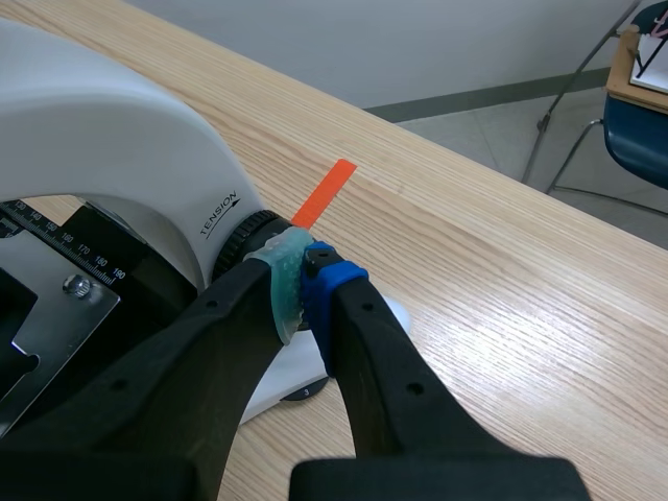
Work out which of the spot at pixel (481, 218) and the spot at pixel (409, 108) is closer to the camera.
The spot at pixel (481, 218).

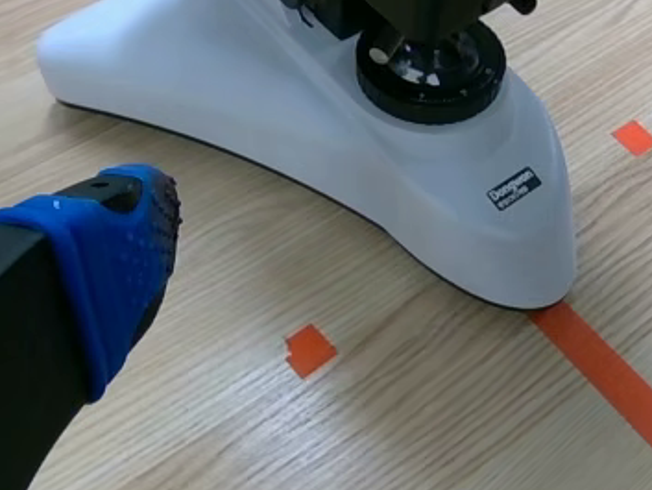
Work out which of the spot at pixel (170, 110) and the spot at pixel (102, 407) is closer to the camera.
The spot at pixel (102, 407).

